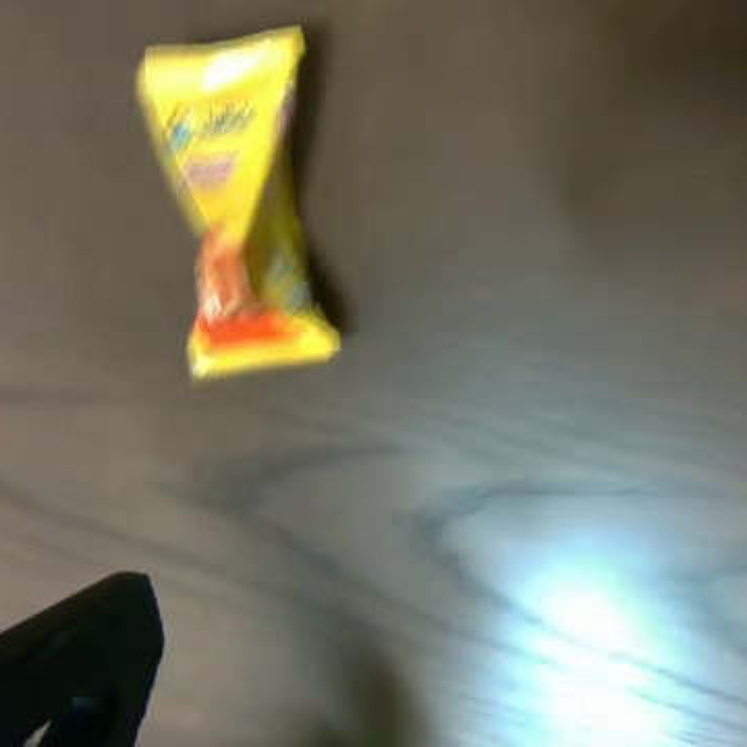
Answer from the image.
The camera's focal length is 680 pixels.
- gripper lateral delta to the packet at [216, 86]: 9.2 centimeters to the left
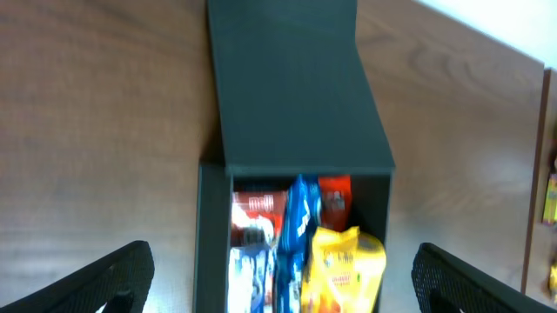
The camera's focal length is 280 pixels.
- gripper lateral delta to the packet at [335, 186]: 6.9 centimeters to the right
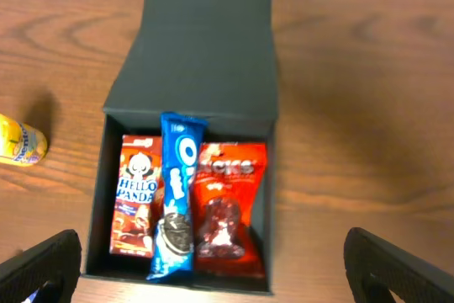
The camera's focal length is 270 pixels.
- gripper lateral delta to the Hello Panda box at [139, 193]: 8.1 centimeters to the left
